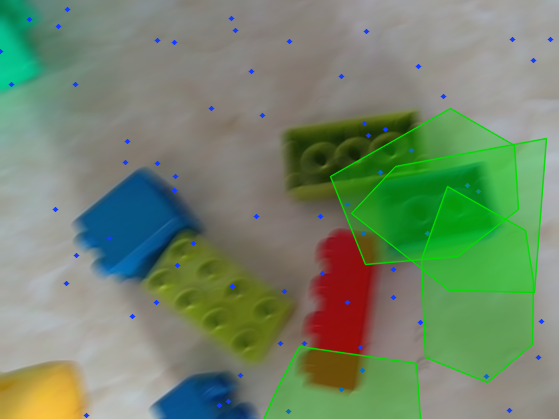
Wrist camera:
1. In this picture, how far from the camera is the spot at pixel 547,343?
0.214 m
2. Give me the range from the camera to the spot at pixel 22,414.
0.081 m
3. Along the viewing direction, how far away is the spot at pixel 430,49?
0.264 m
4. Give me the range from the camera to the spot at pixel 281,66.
0.279 m
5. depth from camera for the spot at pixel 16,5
0.286 m
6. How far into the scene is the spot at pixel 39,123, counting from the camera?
0.300 m
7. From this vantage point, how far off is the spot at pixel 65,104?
0.300 m
